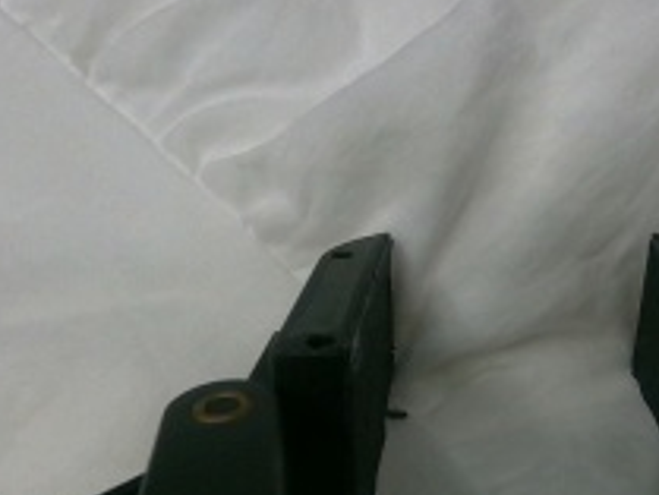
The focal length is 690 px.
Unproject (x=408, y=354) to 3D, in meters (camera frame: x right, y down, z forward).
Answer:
(0.015, 0.020, 0.125)

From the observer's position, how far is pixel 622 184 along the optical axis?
11.9 cm

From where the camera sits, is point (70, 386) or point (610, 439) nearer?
point (610, 439)

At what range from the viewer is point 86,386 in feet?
0.505

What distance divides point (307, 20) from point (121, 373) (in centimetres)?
9.3

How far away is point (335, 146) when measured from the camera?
148 mm

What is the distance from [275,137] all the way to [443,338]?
0.066 metres

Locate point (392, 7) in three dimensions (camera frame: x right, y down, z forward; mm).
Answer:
(15, -57, 163)

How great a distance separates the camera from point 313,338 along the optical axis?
8.0 centimetres

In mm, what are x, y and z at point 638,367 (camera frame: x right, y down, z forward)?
(50, 19, 104)

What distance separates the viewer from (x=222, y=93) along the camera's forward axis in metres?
0.176

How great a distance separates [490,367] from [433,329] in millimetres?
12

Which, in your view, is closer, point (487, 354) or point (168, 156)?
point (487, 354)

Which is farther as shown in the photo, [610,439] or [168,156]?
[168,156]

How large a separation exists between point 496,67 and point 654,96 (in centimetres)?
3.2

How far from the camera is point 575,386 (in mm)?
111

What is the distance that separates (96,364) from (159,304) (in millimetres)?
18

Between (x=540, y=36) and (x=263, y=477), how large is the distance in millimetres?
110

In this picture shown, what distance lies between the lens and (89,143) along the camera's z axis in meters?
0.190

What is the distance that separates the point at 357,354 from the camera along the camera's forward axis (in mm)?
80

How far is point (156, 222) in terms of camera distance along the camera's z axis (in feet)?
0.568
